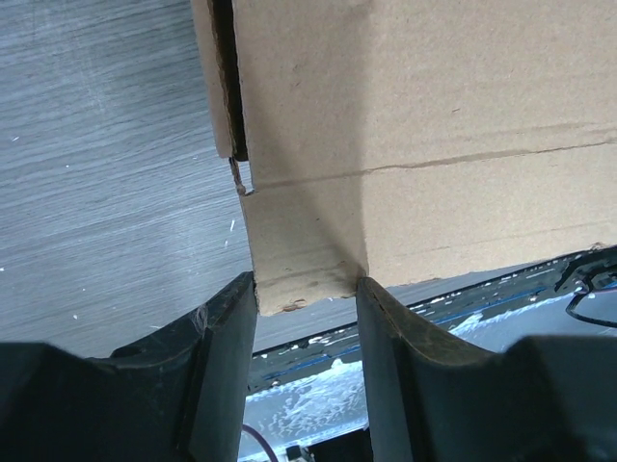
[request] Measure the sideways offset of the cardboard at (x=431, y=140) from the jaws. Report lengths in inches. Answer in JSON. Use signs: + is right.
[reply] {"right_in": 1.6}
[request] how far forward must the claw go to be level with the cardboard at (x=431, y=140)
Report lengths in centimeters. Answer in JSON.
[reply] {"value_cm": 1.5}
